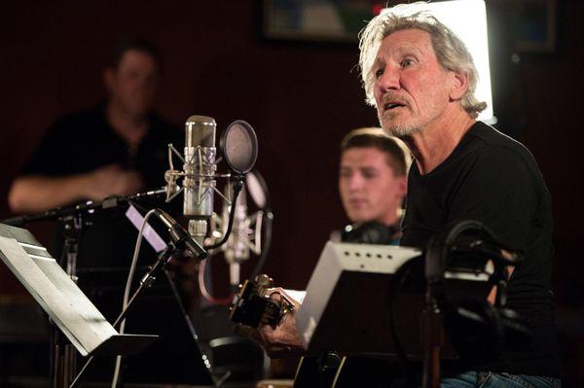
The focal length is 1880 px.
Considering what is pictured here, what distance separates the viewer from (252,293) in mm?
4520

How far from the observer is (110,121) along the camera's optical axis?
9211mm

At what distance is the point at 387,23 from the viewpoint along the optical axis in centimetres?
527

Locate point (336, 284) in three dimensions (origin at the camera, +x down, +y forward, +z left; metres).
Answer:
(0.18, 3.73, -0.09)

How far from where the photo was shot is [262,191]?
9750 millimetres

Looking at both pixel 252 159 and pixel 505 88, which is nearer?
pixel 252 159

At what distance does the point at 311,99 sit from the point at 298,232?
0.82 metres

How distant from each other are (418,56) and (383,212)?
12.0 feet

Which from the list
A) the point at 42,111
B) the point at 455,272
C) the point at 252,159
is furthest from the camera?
the point at 42,111

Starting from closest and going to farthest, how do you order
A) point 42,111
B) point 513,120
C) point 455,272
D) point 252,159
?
point 455,272, point 252,159, point 513,120, point 42,111

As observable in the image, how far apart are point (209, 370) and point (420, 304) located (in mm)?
1831

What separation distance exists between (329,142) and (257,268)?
1673mm

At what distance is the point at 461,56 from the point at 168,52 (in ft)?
20.6

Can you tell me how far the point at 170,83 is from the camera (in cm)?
1122

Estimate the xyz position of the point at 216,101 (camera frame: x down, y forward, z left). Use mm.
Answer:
(-554, 11266, 452)

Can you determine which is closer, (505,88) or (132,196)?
(132,196)

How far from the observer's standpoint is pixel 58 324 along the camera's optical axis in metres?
4.28

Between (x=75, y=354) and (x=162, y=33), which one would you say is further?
(x=162, y=33)

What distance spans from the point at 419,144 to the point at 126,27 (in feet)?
20.4

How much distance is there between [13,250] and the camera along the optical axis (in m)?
4.51

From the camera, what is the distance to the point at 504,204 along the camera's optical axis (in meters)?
4.29

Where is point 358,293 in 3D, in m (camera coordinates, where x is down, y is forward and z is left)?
(0.20, 3.85, -0.14)

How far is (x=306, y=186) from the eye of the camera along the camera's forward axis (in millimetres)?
11461
